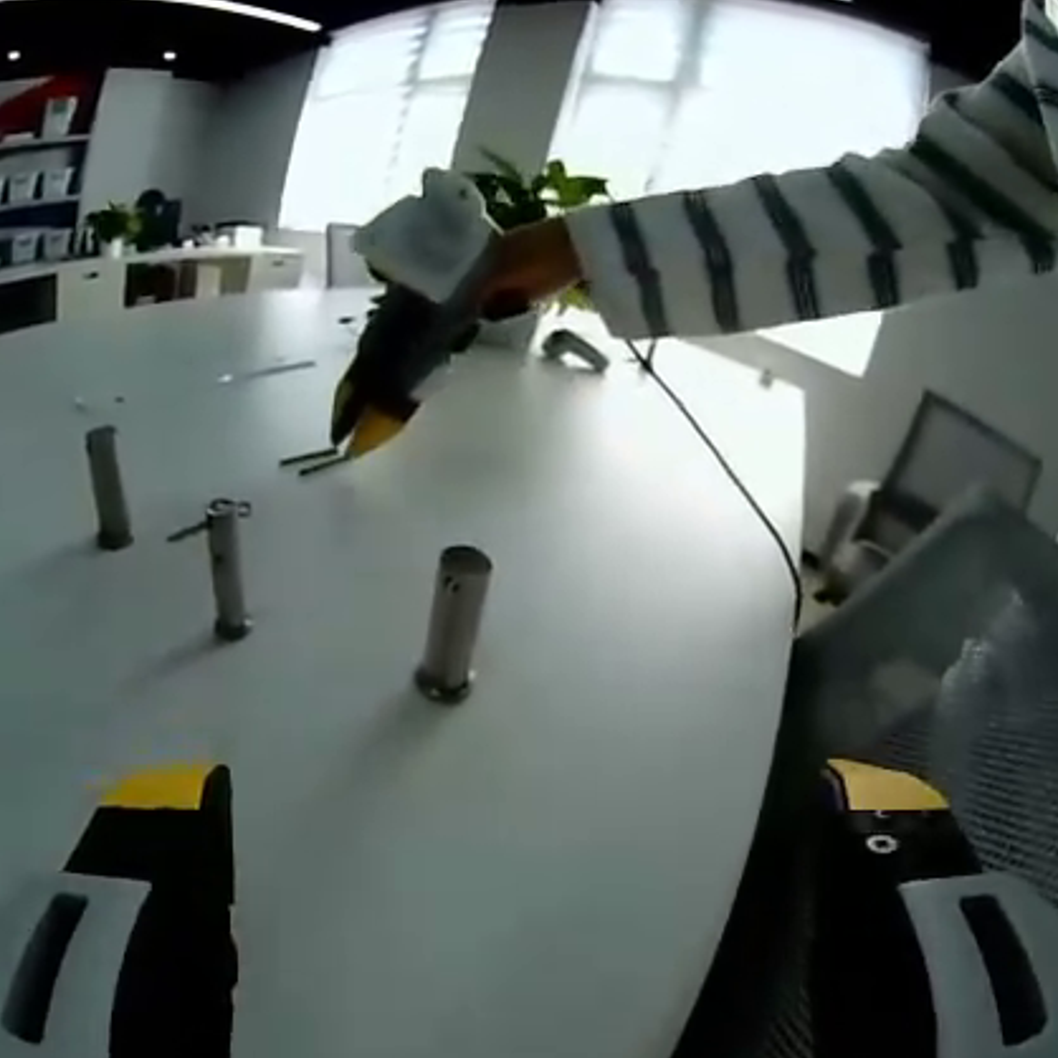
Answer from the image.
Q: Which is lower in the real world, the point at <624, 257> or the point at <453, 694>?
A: the point at <453, 694>
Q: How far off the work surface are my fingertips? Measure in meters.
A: 0.066 meters
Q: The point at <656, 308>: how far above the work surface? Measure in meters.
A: 0.160 meters
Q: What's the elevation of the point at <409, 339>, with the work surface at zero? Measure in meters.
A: 0.102 meters
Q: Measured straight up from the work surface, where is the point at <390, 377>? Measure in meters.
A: 0.075 meters
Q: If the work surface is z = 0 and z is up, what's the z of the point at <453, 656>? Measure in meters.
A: 0.024 meters
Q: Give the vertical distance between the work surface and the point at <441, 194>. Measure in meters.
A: 0.197 meters
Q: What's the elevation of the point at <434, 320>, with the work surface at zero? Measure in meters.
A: 0.118 meters
